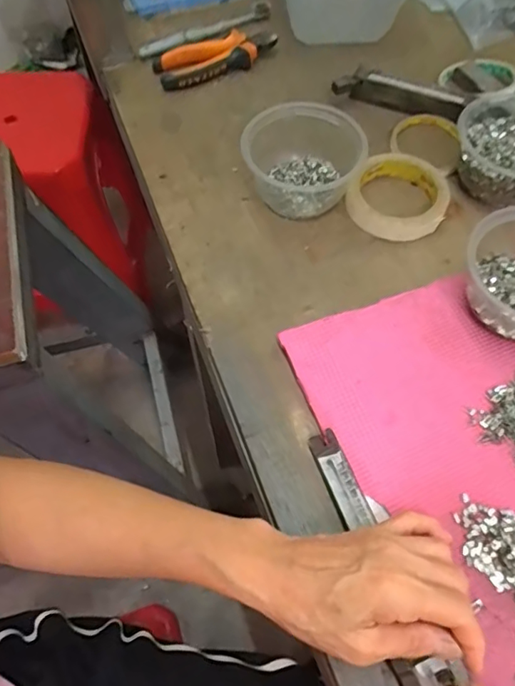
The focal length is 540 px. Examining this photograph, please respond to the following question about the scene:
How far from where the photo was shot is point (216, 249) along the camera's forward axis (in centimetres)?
50.9

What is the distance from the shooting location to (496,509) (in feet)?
1.261

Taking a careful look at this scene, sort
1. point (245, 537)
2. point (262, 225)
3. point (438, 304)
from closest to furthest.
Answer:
point (245, 537)
point (438, 304)
point (262, 225)

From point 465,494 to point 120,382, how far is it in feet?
3.024

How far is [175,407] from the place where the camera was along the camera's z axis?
99.0cm

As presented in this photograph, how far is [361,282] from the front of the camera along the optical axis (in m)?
0.496

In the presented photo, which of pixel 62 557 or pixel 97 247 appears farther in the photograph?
pixel 97 247

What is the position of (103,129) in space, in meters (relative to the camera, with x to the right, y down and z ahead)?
(-0.336, -0.465, 1.173)

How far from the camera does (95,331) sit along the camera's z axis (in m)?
1.016

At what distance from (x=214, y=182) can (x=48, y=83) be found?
62.8 cm

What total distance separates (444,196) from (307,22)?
0.290 m

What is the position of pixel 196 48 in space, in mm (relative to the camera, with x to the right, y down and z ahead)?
(-71, -341, 624)

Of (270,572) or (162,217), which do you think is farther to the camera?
(162,217)

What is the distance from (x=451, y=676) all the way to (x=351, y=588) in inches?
3.73

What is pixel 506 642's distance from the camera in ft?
1.135

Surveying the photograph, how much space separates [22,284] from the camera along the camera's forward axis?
555 mm

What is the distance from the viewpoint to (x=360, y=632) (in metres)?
0.305

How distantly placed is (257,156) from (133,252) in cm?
67.9

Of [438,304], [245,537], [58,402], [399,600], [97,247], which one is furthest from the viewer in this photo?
[97,247]

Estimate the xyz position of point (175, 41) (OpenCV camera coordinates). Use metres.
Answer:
(-0.097, -0.356, 0.636)

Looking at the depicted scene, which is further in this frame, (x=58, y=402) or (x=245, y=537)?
(x=58, y=402)

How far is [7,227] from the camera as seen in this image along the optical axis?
0.563m

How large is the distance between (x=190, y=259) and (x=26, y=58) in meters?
1.177
